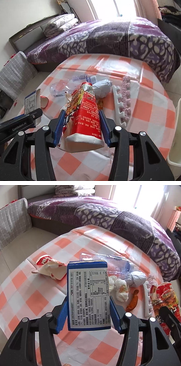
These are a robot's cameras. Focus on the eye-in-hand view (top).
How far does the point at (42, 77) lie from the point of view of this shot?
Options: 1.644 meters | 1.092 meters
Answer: 1.092 meters
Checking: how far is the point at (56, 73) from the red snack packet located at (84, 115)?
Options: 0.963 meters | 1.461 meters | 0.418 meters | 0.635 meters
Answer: 0.418 meters
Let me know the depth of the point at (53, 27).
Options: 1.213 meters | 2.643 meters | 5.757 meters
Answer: 1.213 meters
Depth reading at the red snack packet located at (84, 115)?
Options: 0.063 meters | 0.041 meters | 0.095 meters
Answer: 0.095 meters
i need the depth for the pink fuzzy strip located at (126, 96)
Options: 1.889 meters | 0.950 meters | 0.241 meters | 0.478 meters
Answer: 0.241 meters
